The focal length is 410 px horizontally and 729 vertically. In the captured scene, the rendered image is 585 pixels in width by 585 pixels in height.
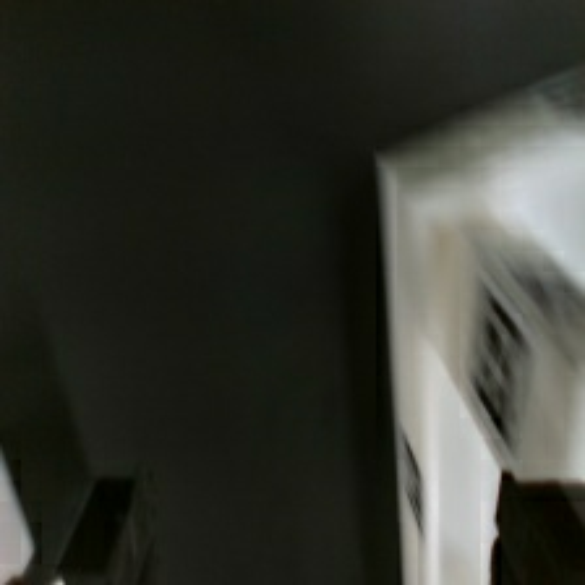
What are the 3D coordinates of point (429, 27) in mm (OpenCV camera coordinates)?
(54, -59, 168)

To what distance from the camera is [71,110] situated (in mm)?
156

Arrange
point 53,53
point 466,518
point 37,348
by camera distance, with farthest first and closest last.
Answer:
1. point 466,518
2. point 37,348
3. point 53,53

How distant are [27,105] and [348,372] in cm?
14.6

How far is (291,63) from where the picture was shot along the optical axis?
0.536ft

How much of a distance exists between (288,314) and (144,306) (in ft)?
0.204

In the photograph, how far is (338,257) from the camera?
0.184 m

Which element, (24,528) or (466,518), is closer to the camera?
(24,528)

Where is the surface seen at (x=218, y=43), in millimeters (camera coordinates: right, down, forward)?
(-30, -53, 158)

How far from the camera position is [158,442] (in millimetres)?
192

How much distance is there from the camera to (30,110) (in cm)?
15.4

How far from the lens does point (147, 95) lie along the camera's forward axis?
0.159m

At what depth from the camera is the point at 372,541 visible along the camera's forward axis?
0.731 feet

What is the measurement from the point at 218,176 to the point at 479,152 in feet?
0.371

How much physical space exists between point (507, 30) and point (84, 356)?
0.195 meters

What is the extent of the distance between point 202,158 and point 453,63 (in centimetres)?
10.6

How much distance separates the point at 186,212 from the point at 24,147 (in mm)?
61

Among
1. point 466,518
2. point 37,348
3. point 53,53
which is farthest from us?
point 466,518

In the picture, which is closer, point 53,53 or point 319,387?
point 53,53

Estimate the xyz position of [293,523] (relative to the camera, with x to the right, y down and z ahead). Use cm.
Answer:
(-0.2, 6.9, 21.3)

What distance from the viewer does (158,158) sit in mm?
164

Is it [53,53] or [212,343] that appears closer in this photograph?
[53,53]

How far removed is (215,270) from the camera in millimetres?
178
